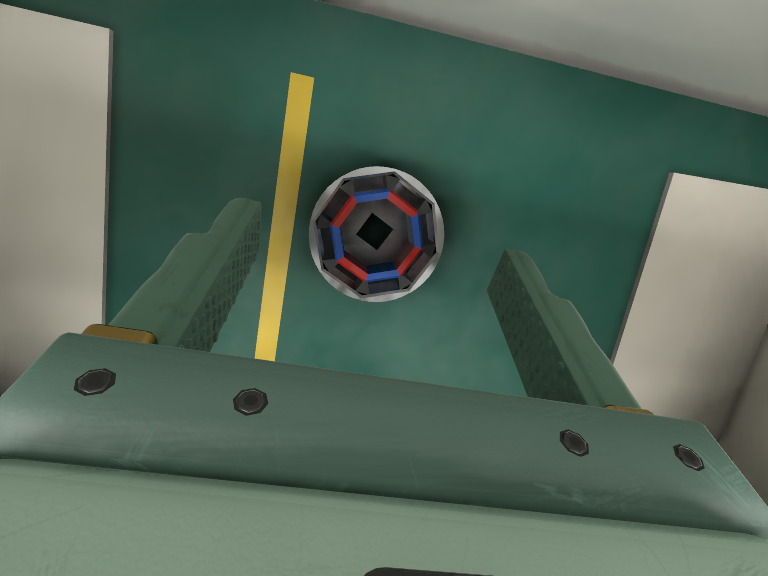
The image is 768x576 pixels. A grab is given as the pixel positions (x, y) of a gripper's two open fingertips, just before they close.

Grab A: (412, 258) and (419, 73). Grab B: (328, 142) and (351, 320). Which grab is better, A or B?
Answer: B

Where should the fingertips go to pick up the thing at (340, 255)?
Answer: [[298, 270], [452, 191]]

